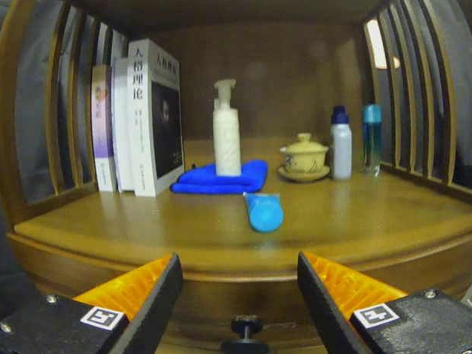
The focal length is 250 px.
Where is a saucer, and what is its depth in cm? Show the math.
Location: (303, 177)
Edge pixels: (280, 173), (328, 173)
Apparent span = 328 - 280 = 48 px
Real span ≈ 7.9 cm
Distance from the camera = focal length × real span / apparent span = 250 × 7.9 / 48 = 41.1 cm
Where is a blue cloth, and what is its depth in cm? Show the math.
Location: (198, 181)
Edge pixels: (175, 183), (266, 175)
Apparent span = √((266 - 175)² + (183 - 175)²) = 91 px
Real span ≈ 14.0 cm
Distance from the camera = focal length × real span / apparent span = 250 × 14.0 / 91 = 38.5 cm
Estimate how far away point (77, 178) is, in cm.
32.6
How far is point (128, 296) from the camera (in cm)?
9.0
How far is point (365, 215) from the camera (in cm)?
23.3
